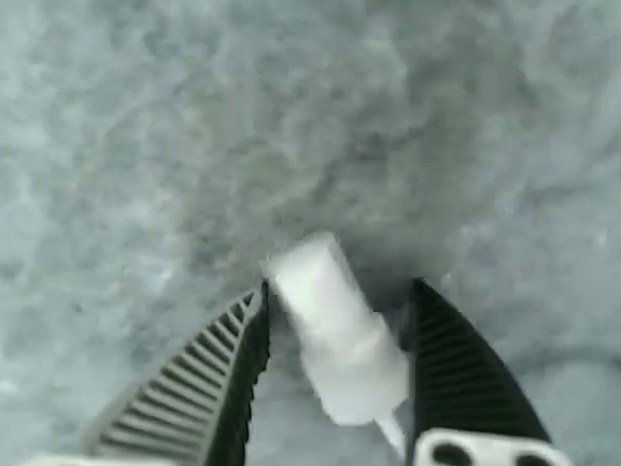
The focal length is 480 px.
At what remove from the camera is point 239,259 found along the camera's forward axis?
0.121m

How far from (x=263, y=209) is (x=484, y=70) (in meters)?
0.061

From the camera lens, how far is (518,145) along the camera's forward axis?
117 millimetres

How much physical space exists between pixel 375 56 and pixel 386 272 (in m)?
0.052

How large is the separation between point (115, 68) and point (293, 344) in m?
0.078

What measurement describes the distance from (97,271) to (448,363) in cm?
8.5

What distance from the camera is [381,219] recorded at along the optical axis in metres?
0.120

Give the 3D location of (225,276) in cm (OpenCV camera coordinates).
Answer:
(-2.1, 1.1, 12.2)

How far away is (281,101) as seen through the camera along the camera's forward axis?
0.113 meters

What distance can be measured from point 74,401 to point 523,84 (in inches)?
5.45

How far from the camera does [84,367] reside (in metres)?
0.128

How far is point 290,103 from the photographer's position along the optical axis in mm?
113

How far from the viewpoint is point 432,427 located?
0.271ft

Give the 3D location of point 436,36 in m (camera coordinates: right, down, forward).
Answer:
(0.028, -0.044, 0.111)

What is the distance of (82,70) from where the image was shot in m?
0.109

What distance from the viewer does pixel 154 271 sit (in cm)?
12.2

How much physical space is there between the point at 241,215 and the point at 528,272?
75mm

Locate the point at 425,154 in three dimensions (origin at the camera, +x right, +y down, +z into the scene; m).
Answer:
(0.028, -0.019, 0.117)
